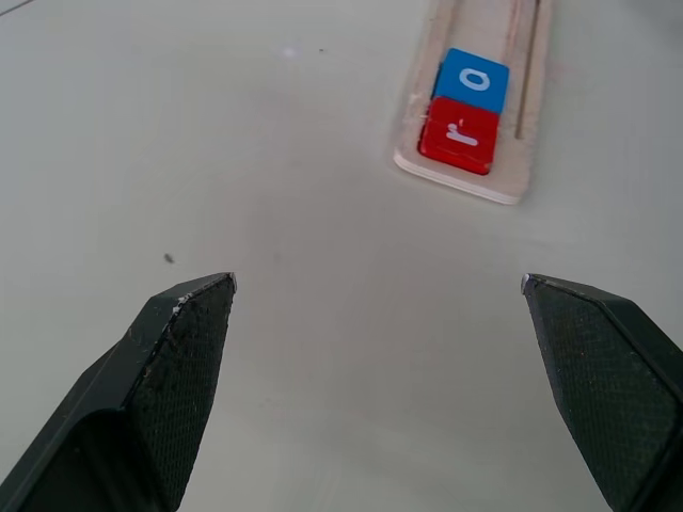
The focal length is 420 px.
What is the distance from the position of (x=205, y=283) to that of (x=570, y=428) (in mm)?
78

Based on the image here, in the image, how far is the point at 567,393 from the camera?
8.2cm

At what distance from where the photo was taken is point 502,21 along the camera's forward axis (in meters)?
0.23

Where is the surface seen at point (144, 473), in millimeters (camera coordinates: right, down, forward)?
(-29, 32, 62)

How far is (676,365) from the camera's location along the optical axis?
0.203ft

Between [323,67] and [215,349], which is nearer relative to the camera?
[215,349]

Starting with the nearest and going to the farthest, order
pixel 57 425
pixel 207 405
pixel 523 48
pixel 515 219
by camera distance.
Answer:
pixel 57 425 → pixel 207 405 → pixel 515 219 → pixel 523 48

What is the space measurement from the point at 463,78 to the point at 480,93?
0.036 ft

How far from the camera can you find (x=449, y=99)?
0.19m

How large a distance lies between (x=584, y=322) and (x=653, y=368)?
1.7cm

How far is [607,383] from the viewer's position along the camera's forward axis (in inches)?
2.77

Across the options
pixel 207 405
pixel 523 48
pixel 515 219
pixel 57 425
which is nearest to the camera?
pixel 57 425

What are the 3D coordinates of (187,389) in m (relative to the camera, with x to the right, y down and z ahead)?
(-0.027, 0.023, 0.073)

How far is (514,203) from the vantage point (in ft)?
0.58

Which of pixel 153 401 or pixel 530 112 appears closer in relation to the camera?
pixel 153 401

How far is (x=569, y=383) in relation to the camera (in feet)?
0.27

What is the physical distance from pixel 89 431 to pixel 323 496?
0.261ft

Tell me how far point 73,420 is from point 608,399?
82 millimetres

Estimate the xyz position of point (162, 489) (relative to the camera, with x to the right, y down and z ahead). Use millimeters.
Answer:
(-28, 36, 65)

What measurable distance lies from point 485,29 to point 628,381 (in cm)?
21.2

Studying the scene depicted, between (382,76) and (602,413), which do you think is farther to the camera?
(382,76)

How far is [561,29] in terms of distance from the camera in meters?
0.22

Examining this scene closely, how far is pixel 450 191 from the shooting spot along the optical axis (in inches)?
6.94
